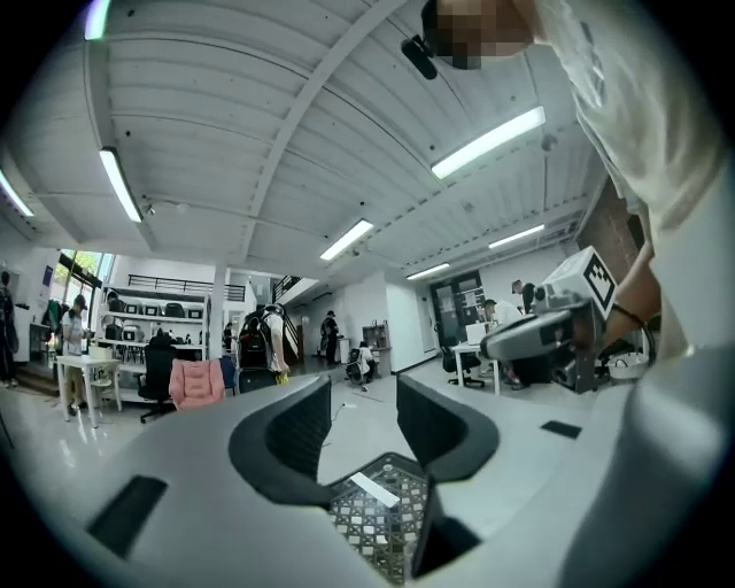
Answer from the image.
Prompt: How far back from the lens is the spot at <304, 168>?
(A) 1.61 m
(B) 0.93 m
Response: A

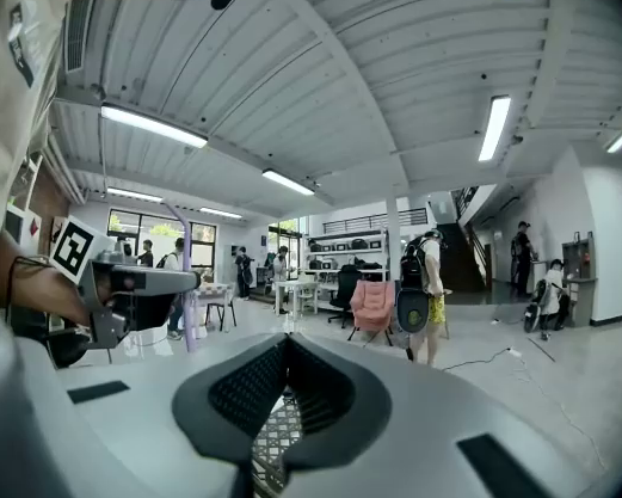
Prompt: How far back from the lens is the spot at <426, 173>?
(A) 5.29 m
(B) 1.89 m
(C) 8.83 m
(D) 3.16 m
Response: D

